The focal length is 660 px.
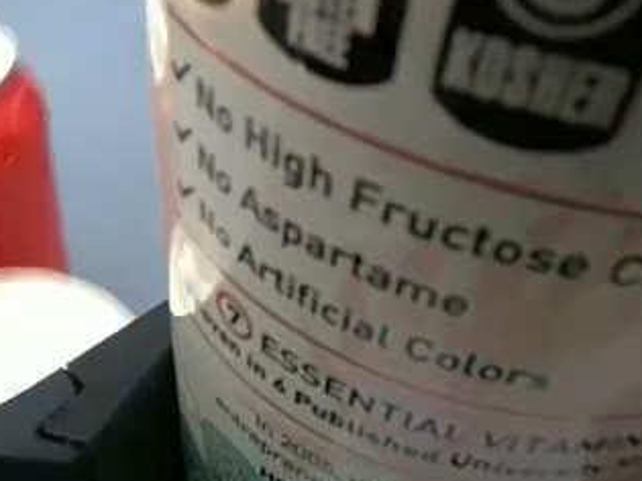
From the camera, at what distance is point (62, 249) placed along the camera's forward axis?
0.656 ft

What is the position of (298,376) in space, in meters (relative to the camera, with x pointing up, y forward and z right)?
(-0.011, 0.057, -0.002)

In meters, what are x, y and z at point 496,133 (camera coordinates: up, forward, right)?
(0.006, 0.038, 0.010)

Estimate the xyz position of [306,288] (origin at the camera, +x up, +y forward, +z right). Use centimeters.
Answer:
(-0.4, 5.1, -0.1)

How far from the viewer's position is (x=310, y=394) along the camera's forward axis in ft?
0.189

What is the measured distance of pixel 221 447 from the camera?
71mm

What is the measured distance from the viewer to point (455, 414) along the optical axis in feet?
0.179

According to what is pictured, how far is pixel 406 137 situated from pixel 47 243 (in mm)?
170

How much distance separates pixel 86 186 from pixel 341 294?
326 mm

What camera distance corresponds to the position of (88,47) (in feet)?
1.436

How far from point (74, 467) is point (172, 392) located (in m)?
0.024

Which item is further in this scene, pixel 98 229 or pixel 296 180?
pixel 98 229

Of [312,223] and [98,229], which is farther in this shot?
[98,229]

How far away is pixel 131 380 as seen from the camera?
0.073 metres

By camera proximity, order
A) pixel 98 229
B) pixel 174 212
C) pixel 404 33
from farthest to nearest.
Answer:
pixel 98 229
pixel 174 212
pixel 404 33

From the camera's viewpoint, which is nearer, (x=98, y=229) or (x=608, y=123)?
(x=608, y=123)

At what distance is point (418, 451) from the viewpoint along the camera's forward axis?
0.059m

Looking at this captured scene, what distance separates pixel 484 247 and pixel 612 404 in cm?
2.1

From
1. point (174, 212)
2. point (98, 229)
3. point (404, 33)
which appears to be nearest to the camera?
point (404, 33)

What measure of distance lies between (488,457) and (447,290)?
0.020 m

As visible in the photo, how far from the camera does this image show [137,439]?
72 millimetres

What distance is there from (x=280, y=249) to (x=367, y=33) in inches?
0.75

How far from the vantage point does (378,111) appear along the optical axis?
3.9 centimetres
